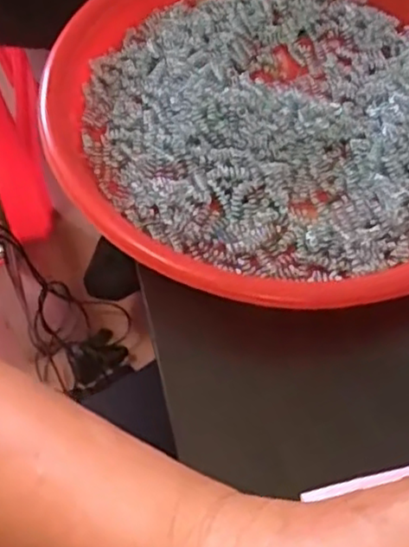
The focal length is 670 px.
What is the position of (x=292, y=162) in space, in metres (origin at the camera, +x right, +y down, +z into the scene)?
(0.043, -0.055, 0.329)

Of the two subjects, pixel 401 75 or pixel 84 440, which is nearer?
pixel 84 440

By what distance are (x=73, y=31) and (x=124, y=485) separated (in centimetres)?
23.8

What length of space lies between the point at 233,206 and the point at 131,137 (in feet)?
0.21

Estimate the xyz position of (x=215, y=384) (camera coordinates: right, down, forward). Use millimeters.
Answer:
(5, 52, 327)

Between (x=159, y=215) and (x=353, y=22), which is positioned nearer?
(x=159, y=215)

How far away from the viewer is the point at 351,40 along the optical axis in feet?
1.24

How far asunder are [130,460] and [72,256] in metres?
1.18

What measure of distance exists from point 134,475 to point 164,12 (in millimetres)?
271

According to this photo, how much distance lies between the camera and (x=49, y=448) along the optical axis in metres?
0.23

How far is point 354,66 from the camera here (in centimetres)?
36.8

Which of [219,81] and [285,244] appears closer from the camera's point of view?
[285,244]

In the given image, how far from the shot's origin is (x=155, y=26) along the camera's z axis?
377 millimetres

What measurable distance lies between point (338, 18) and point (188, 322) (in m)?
0.21

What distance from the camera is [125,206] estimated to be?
1.025ft

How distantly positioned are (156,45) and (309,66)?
8.7 centimetres

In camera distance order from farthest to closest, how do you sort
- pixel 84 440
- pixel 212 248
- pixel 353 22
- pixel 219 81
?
pixel 353 22, pixel 219 81, pixel 212 248, pixel 84 440

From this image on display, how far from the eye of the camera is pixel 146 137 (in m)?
0.33

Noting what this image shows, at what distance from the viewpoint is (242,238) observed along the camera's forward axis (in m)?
0.31

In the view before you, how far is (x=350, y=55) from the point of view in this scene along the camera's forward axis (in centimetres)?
37.2

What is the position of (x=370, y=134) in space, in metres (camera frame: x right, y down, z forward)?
(0.082, -0.069, 0.333)

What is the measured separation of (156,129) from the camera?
331 mm

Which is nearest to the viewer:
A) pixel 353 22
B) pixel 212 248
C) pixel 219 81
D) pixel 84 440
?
pixel 84 440
